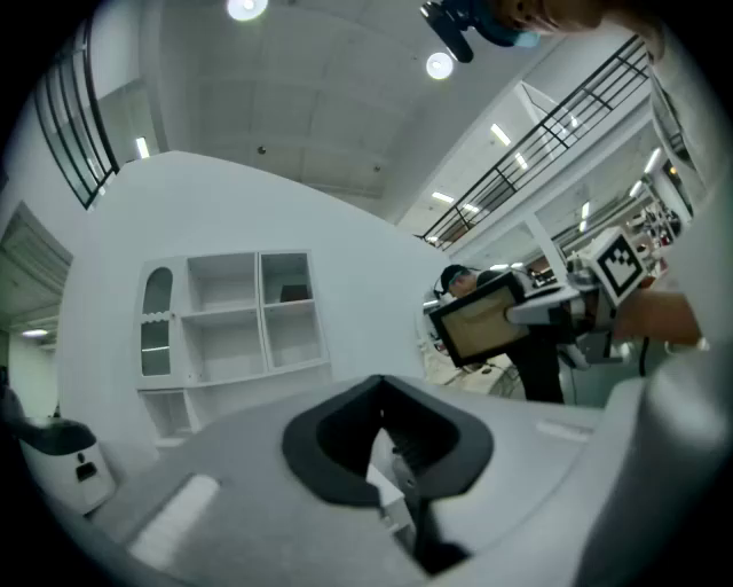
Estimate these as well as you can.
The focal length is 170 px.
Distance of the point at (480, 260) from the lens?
About 3.99m.

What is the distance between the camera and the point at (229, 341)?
About 0.81m.

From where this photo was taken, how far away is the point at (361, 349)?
About 1.17m.

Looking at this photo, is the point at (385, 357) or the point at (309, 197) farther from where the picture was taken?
The point at (309, 197).

